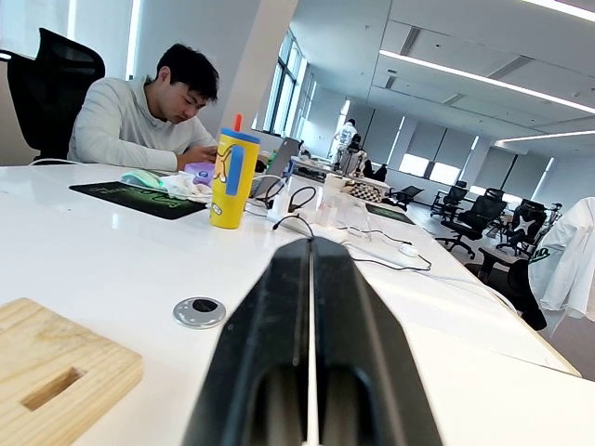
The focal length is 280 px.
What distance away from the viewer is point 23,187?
543 mm

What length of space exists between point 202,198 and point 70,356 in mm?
600

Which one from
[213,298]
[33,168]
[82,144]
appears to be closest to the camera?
[213,298]

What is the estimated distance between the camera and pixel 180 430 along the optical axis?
20.3 centimetres

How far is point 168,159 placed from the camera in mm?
996

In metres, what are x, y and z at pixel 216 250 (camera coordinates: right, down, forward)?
(-0.157, 0.027, 0.509)

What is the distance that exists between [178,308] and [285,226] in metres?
0.461

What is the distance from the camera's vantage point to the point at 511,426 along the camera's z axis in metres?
0.290

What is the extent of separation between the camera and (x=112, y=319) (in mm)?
285

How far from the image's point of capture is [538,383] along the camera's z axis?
1.234 feet

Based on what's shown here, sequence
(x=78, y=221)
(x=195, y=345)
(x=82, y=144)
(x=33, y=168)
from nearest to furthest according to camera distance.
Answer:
(x=195, y=345) < (x=78, y=221) < (x=33, y=168) < (x=82, y=144)

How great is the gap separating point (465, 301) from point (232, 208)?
533 mm

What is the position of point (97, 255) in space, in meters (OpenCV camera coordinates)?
(-0.283, 0.028, 0.388)

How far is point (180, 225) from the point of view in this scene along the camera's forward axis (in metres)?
0.575

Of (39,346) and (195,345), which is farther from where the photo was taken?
(195,345)

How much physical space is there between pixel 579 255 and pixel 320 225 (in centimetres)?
141.2

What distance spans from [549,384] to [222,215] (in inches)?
24.20

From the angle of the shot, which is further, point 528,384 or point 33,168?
point 33,168

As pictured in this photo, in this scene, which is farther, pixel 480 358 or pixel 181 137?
pixel 181 137

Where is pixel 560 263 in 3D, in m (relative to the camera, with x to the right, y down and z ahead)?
(1.268, 0.137, 1.390)

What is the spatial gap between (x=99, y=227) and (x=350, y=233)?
0.623m

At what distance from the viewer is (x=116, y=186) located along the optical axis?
0.701m

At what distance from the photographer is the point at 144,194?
0.698 m
